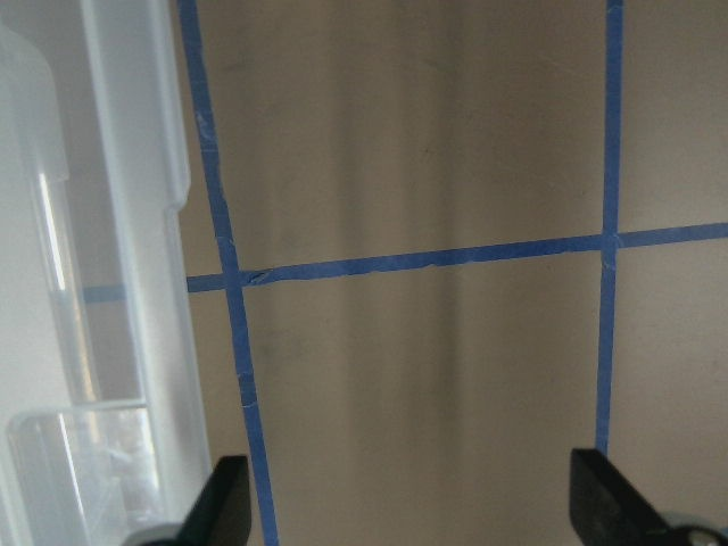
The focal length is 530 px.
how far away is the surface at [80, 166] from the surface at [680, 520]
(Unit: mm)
Around 481mm, point to point.
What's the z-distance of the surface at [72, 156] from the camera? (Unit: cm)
Roughly 29.2cm.
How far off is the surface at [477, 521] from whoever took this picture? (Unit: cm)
Looks like 38.3cm.
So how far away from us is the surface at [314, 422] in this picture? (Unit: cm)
I'd say 35.0cm.
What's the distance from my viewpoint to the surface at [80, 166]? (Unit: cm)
About 29.4cm from the camera.
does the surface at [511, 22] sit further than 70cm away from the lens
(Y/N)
N
